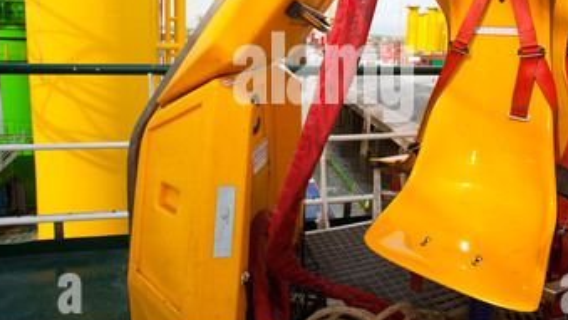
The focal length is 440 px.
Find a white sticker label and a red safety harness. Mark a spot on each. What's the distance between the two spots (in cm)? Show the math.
White sticker label: pixel (223, 221), depth ≈ 111.5 cm
Red safety harness: pixel (525, 32), depth ≈ 120.4 cm
Offset in the image plane ≈ 94.0 cm
Depth offset = 120.4 - 111.5 = 8.9 cm
Straight-line distance = √(offset in the image plane² + depth offset²) = √(94.0² + 8.9²) = 94.4 cm
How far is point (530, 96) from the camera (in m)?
1.212
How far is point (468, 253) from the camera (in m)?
1.100
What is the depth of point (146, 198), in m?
1.282
